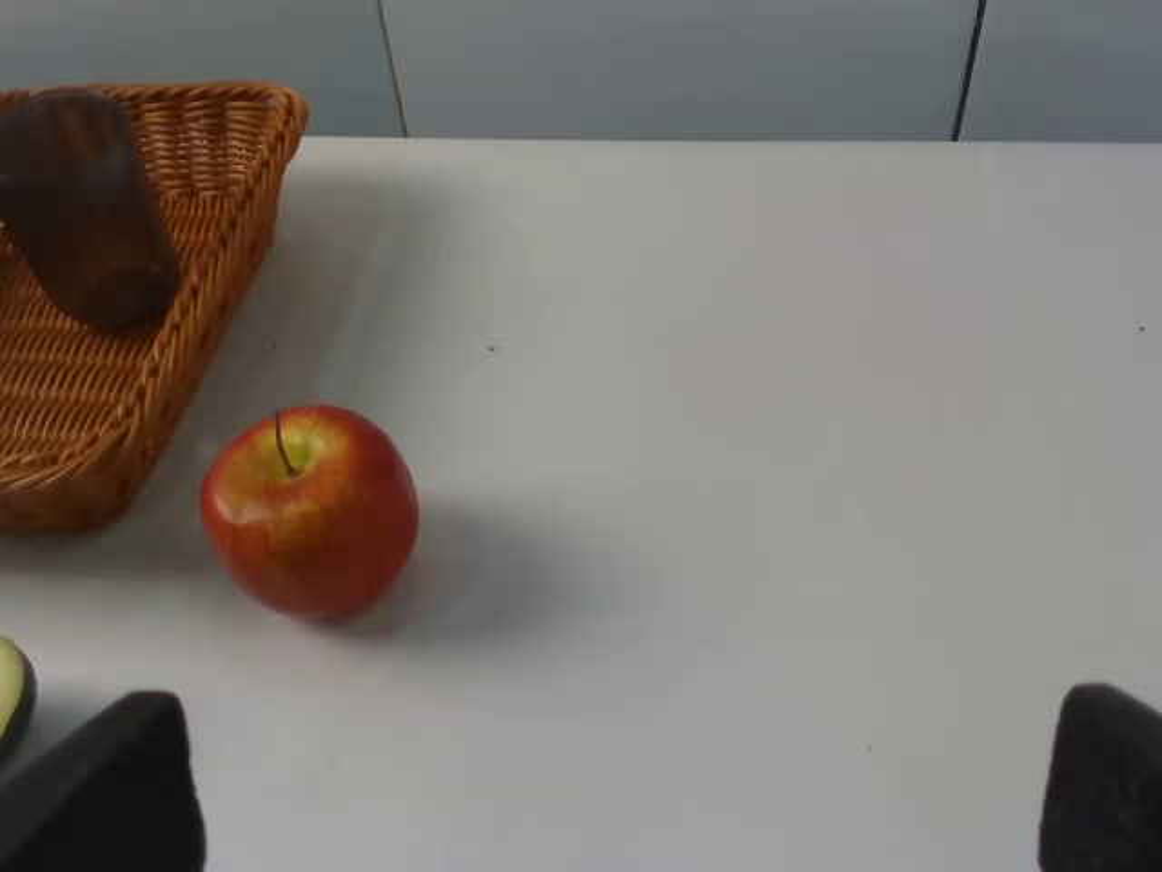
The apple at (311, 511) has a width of 7.9 cm.
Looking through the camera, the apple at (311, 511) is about 41.1 cm away.
